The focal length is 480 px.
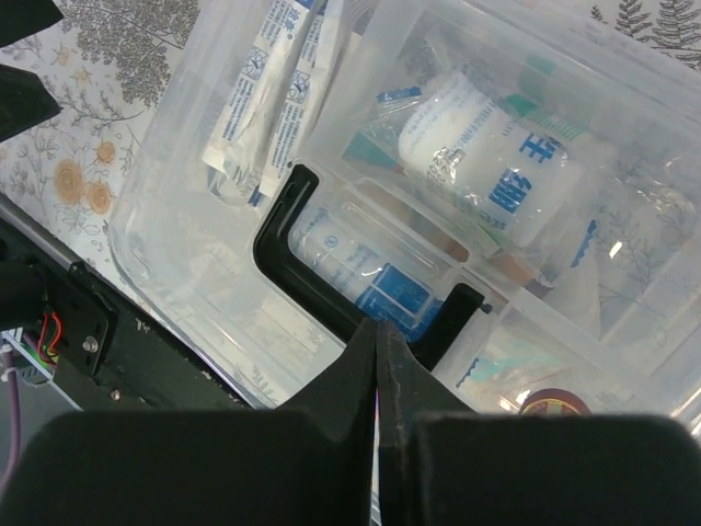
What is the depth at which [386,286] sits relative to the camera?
0.157 meters

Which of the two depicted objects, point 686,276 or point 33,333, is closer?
point 686,276

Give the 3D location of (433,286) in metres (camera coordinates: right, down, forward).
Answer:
(0.026, 0.008, 0.149)

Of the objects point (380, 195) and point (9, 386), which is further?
point (9, 386)

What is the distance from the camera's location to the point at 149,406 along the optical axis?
1.363 ft

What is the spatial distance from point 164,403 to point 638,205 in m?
0.392

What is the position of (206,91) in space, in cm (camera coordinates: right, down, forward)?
(-5.6, -6.6, 18.8)

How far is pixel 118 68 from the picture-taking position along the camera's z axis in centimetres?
39.2

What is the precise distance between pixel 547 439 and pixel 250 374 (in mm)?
182

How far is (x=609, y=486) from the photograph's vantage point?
0.029 metres

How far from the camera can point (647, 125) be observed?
0.123m

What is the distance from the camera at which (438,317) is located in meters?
0.148

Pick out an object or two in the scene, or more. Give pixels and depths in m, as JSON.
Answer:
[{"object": "small blue-labelled bottle", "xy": [368, 274], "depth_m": 0.159}, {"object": "bandage roll", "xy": [482, 153], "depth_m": 0.140}, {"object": "black U-shaped handle", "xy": [275, 243], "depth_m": 0.172}]

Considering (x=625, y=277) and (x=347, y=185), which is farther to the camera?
(x=347, y=185)

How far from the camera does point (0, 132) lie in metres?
0.145

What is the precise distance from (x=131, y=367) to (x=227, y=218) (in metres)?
0.285

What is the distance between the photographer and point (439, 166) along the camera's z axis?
0.479ft
